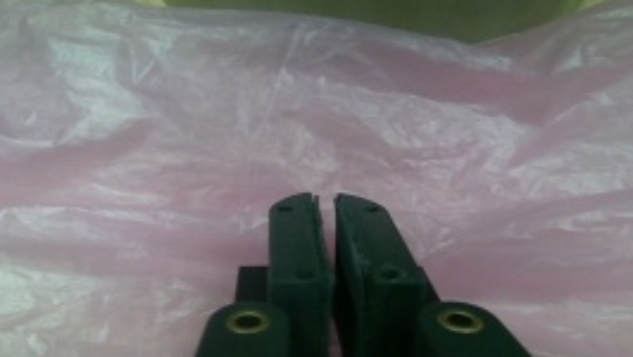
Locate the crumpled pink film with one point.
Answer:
[136,155]

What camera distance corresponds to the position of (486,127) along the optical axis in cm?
12.2

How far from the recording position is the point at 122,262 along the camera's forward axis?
9.1 centimetres

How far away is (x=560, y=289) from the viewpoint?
96mm

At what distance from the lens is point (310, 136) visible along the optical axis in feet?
0.381

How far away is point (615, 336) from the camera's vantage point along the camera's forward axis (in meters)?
0.092

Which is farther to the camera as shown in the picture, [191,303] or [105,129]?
[105,129]

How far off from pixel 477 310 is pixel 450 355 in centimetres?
1.1

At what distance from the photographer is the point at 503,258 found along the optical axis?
9.7 centimetres

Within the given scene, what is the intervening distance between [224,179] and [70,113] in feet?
0.134

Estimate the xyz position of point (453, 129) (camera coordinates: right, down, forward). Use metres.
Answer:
(0.031, -0.011, 0.121)

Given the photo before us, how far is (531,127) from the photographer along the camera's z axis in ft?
0.404

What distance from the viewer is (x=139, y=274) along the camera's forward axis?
0.295 ft

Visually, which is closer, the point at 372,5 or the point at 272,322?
the point at 272,322

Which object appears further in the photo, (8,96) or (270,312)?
(8,96)

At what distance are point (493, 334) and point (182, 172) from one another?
0.222 feet

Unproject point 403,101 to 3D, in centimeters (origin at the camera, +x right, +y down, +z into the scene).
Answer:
(2.0, -1.8, 12.6)

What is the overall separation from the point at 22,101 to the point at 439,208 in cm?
9.6
